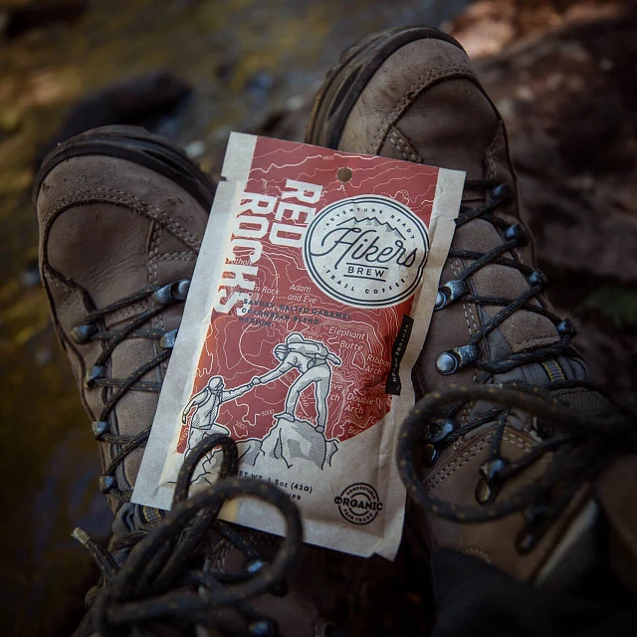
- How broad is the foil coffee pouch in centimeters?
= 9
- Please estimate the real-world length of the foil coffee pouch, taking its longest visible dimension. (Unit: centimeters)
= 15
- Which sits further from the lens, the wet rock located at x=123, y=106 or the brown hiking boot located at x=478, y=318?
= wet rock
